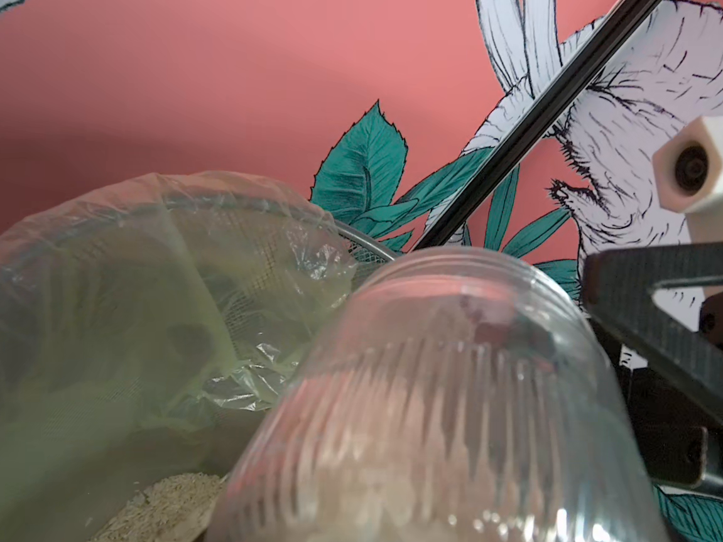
More than 400 millimetres between the camera and point [198, 257]? Reply YES or NO. -> NO.
Please compare point [447, 202] and point [544, 43] and say which is nearer to the camera. Tell me briefly. -> Closer: point [544, 43]
What depth would a depth sensor at the camera report for point [39, 127] in millimetres? Tell me briefly. -> Roughly 361 millimetres from the viewpoint.
Which one is deeper in the image, point [105, 316] or point [221, 338]? Tell me briefly. -> That would be point [221, 338].
What is the distance between the camera and point [73, 218] in millimetres? Tell me briefly. -> That's 169 millimetres.
How far is point [198, 257] from point [73, 218] in millimetres? Tell me briefly. -> Approximately 54 millimetres.
Between point [39, 127] and point [447, 202], how far is it in millimetres? Tell me briefly. -> It's about 560 millimetres.
